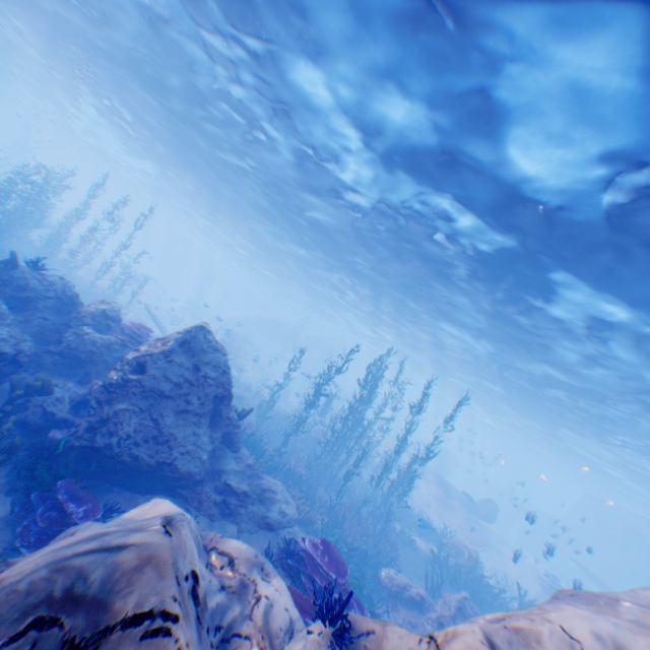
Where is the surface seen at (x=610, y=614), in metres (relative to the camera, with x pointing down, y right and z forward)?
(3.20, 3.15, 3.59)

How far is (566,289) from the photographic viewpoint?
11.8 metres

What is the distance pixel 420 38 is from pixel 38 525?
12.5 m

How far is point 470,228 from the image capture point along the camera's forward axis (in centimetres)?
1184

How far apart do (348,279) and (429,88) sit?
60.4 feet

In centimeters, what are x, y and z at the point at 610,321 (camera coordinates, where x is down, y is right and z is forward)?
(-13, 1046, 1189)

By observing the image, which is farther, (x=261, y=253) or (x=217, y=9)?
(x=261, y=253)

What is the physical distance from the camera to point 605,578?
30.0 meters

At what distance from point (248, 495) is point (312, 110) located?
12.4m

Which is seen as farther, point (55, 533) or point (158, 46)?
point (158, 46)

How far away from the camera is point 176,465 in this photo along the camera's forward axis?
7613 mm

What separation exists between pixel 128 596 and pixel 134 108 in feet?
86.8

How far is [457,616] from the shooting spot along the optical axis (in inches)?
384

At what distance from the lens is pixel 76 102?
26.8m

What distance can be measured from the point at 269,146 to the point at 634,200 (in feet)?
44.1

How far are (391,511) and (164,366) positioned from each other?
1253 centimetres

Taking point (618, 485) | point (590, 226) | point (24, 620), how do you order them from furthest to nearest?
point (618, 485) > point (590, 226) > point (24, 620)

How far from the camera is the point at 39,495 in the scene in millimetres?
6234

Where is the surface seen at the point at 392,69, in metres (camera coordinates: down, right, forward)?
(-6.44, 1.70, 8.20)

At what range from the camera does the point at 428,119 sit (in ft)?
29.1

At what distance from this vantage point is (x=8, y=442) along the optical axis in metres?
6.67

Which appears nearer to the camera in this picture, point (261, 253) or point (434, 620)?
point (434, 620)

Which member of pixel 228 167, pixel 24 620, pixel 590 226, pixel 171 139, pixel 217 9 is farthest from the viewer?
pixel 171 139
